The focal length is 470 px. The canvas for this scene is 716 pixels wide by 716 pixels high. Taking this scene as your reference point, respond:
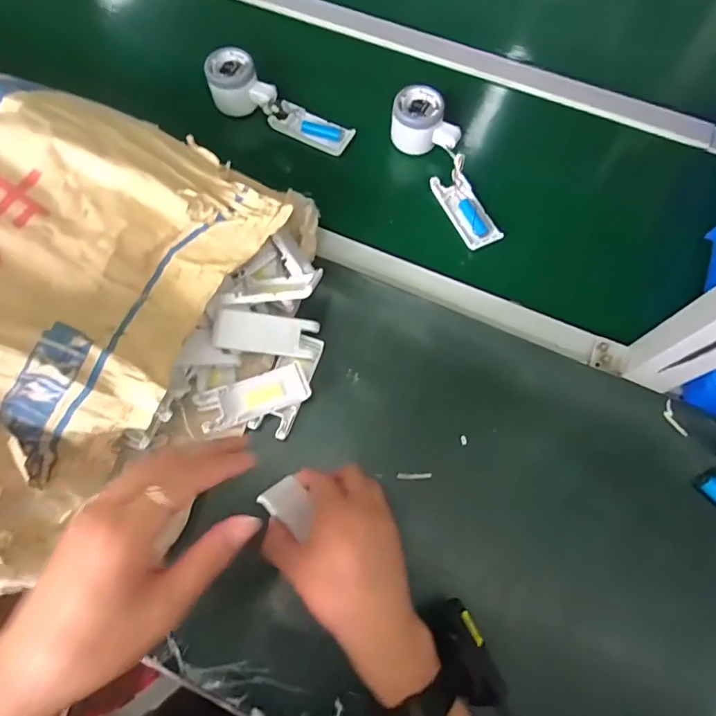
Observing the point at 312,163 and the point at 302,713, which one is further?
the point at 312,163

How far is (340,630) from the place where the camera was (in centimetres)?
32.3

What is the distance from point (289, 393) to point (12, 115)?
30.6 centimetres

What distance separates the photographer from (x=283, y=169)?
0.655 metres

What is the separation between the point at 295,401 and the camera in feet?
1.515

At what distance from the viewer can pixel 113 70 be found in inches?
53.36

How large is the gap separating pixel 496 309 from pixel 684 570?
0.970 feet

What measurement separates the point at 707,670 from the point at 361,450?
0.343 m

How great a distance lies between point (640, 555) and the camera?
0.439 metres

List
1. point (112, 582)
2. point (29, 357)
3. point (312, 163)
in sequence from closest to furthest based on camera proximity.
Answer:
point (112, 582) < point (29, 357) < point (312, 163)

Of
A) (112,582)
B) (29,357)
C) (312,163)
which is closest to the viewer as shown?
(112,582)

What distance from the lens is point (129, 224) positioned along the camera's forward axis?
0.387 meters

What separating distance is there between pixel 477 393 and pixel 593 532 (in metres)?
0.167

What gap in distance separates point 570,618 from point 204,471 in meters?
0.352

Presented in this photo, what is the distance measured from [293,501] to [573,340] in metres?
0.323

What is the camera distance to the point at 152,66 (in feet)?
4.522

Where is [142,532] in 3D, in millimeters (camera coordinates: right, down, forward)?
(-112, 91, 246)

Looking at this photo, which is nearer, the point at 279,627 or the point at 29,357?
the point at 29,357

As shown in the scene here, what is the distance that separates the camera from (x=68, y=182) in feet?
1.209

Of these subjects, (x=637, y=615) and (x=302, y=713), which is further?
(x=637, y=615)

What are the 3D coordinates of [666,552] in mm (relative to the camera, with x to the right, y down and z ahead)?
(283, 179, 436)

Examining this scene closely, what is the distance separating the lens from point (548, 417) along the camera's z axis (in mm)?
473

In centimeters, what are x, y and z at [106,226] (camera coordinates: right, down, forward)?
(-20.0, -10.4, 37.6)
